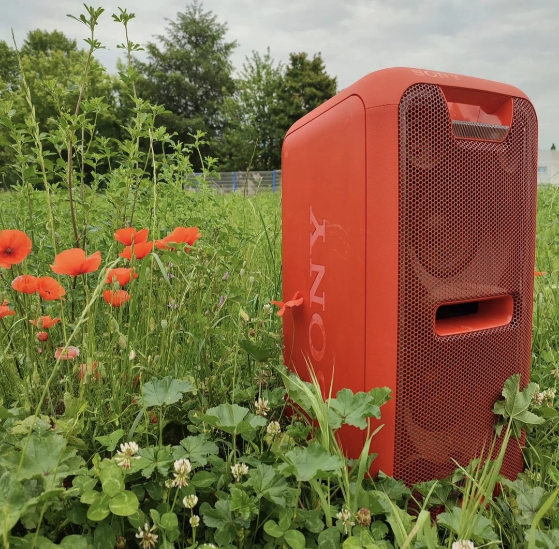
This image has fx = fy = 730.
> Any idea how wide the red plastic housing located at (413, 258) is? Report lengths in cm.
36.4 centimetres
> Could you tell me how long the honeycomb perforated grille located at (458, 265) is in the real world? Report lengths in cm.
55.9 centimetres
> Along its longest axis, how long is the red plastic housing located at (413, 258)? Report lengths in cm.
60.1 centimetres
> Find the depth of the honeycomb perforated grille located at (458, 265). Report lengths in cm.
105.0 centimetres
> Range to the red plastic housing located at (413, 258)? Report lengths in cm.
103.1 centimetres
